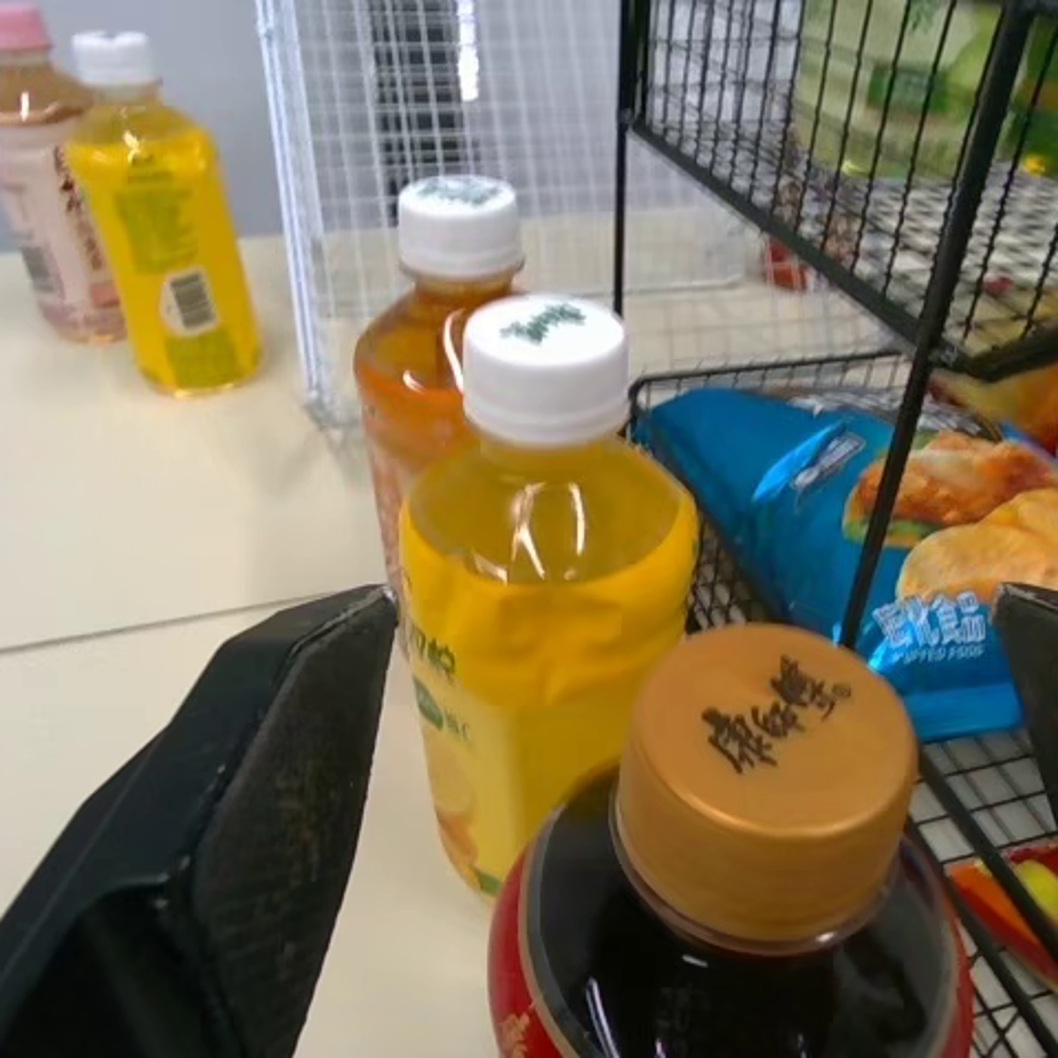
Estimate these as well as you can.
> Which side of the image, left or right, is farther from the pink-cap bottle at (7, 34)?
Right
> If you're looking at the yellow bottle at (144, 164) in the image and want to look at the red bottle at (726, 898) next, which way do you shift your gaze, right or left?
Right
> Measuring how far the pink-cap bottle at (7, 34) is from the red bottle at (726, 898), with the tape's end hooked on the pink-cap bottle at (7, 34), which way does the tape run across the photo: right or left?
Right
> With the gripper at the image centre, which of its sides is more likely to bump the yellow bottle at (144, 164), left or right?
Left
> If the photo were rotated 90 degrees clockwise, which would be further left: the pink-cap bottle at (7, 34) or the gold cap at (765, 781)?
The gold cap
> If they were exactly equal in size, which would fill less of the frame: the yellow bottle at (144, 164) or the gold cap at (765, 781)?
The yellow bottle
